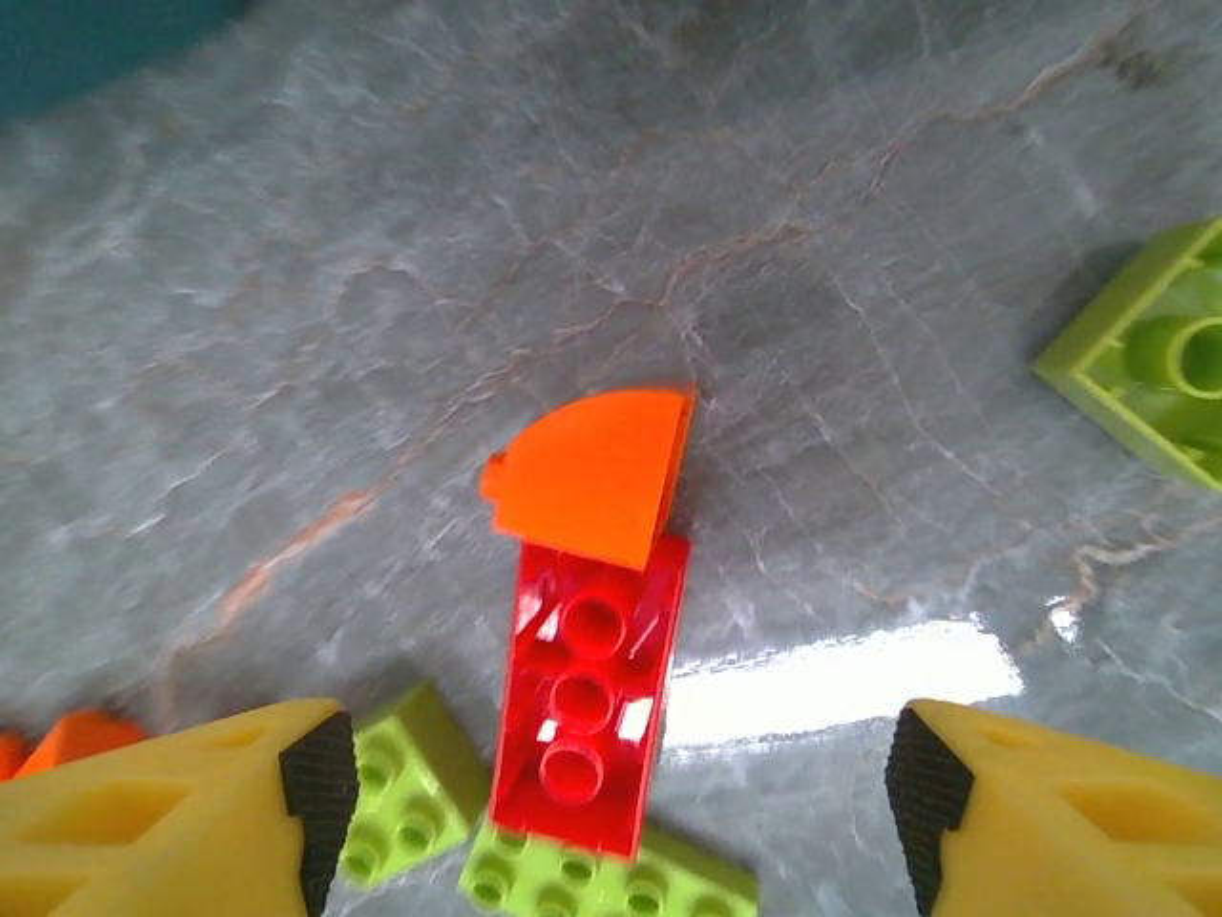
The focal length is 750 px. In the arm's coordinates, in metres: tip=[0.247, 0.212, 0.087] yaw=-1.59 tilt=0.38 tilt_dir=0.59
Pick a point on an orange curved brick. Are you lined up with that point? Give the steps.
Orange curved brick: pixel (583, 482)
Where the gripper would land: (680, 599)
Gap right in the picture ≈ -0.015 m
Gap up in the picture ≈ 0.025 m
Picture right, in the arm's axes = (cos(yaw), sin(yaw)) = (cos(-1.59), sin(-1.59)) = (-0.019, -1.000)
Picture up, in the arm's axes = (-sin(yaw), cos(yaw)) = (1.000, -0.019)
Move = gap right * picture right + gap up * picture up = -0.015 * (-0.019, -1.000) + 0.025 * (1.000, -0.019) = (0.025, 0.015) m
Goal = tip + move = (0.247, 0.212) + (0.025, 0.015) = (0.272, 0.227) m
Length of the move = sqrt(0.025^2 + 0.015^2) = 0.029 m
Lined up (within 0.02 m)? 0.029 >= 0.02, so no
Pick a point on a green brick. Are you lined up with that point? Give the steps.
Green brick: pixel (1135, 362)
Where the gripper would land: (680, 599)
Gap right in the picture ≈ 0.075 m
Gap up in the picture ≈ 0.045 m
Picture right, in the arm's axes = (cos(yaw), sin(yaw)) = (cos(-1.59), sin(-1.59)) = (-0.019, -1.000)
Picture up, in the arm's axes = (-sin(yaw), cos(yaw)) = (1.000, -0.019)
Move = gap right * picture right + gap up * picture up = 0.075 * (-0.019, -1.000) + 0.045 * (1.000, -0.019) = (0.044, -0.076) m
Goal = tip + move = (0.247, 0.212) + (0.044, -0.076) = (0.291, 0.136) m
Length of the move = sqrt(0.044^2 + (-0.076)^2) = 0.088 m
Lined up (within 0.02 m)? 0.088 >= 0.02, so no
